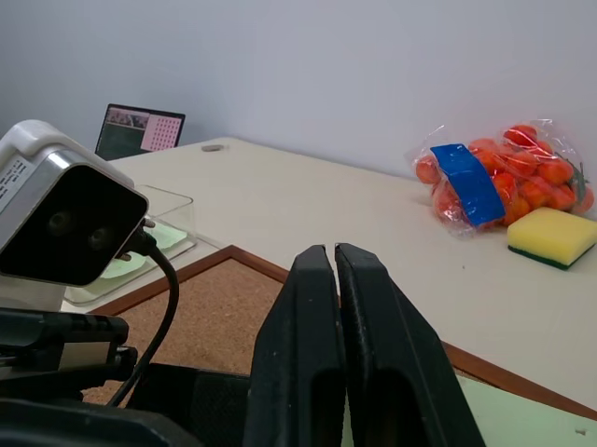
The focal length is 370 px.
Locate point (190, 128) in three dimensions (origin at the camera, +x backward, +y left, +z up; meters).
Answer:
(-0.967, 0.271, 0.251)

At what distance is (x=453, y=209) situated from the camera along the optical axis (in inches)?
18.21

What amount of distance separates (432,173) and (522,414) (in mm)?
335

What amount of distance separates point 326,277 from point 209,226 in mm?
404

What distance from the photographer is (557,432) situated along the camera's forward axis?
202mm

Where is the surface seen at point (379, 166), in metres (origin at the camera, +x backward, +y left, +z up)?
(-0.671, -0.156, 0.106)

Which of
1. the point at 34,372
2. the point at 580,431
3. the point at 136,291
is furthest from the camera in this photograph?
the point at 136,291

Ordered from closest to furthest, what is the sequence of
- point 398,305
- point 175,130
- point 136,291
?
point 398,305
point 136,291
point 175,130

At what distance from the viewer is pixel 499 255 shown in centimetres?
40.4

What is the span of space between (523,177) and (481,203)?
0.202 ft

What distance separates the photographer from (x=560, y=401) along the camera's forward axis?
218mm

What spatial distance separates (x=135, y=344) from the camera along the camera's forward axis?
0.852 feet

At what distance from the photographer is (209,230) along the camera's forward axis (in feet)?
1.487

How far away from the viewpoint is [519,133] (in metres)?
0.486

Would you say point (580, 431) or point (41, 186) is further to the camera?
point (580, 431)

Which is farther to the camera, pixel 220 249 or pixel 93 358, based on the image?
pixel 220 249

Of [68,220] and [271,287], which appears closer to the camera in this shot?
[68,220]

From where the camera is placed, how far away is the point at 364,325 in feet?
0.214

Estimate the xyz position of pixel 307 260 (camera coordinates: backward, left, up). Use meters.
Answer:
(-0.082, -0.003, -0.008)

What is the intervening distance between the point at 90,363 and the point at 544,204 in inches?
20.02

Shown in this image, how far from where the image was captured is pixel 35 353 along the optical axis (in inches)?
3.98

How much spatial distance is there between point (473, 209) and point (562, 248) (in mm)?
103

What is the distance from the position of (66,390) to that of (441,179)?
0.466m
